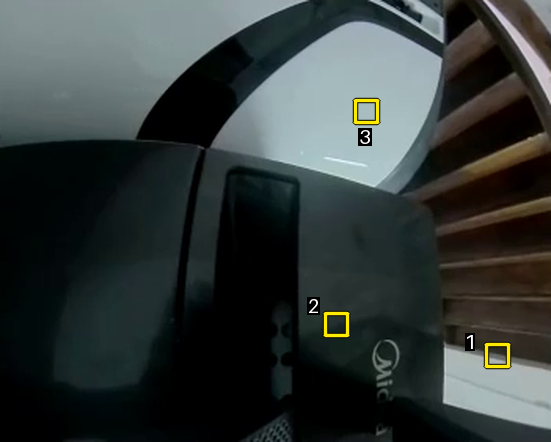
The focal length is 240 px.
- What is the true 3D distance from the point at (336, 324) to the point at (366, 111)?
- It comes to 363 millimetres.
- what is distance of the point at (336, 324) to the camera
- The camera is 92 millimetres from the point at (336, 324).
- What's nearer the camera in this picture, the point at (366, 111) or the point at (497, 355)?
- The point at (366, 111) is in front.
